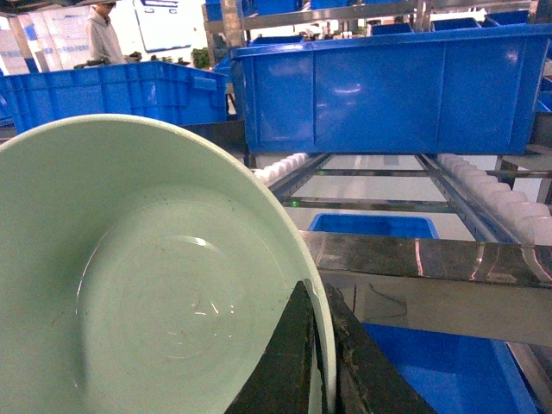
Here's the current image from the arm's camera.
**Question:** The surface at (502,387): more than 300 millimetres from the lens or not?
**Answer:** Yes.

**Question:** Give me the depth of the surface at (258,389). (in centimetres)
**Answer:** 6.3 centimetres.

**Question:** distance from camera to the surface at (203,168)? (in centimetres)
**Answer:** 9.6 centimetres.

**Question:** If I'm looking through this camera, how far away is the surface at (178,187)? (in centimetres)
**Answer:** 11.4 centimetres.

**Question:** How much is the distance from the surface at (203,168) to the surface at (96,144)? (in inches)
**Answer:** 1.2 inches.

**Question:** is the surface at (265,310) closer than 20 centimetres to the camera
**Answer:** Yes.

